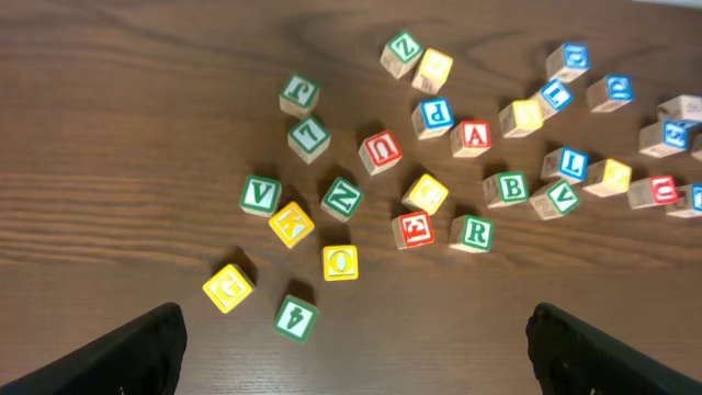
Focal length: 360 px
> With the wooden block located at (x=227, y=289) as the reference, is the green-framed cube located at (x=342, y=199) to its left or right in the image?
Right
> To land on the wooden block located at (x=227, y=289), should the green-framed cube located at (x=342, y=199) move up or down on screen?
Down
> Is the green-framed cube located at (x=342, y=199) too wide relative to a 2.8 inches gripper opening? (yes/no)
No
